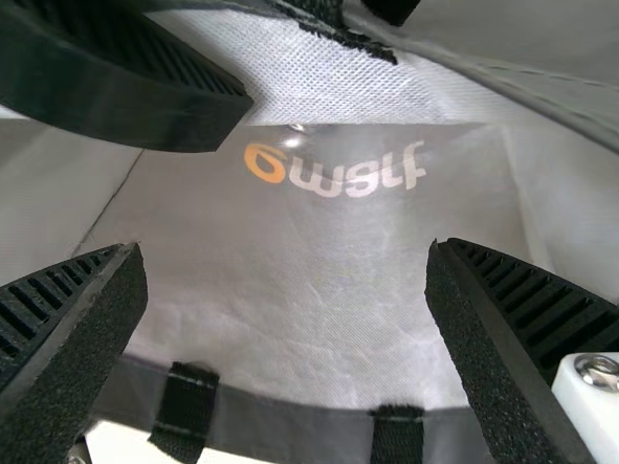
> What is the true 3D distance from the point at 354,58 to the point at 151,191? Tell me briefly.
Roughly 191mm in a straight line.
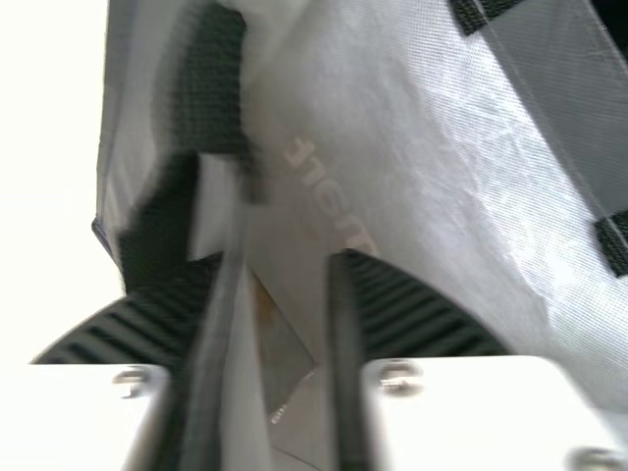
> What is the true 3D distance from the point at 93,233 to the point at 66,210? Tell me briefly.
Roughly 36mm in a straight line.
